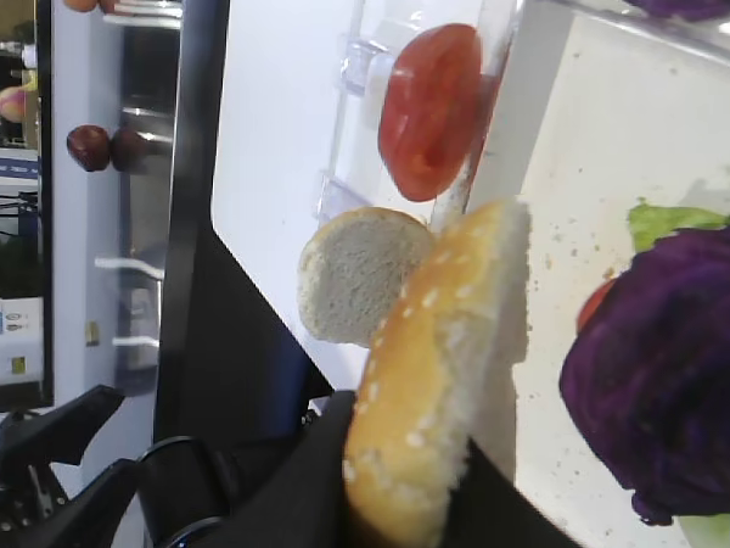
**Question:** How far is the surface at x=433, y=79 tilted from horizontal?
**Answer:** 74°

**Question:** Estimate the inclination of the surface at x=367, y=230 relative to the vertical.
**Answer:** 9°

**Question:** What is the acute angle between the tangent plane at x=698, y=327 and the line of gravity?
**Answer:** 67°

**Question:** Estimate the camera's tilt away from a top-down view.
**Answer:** 59°

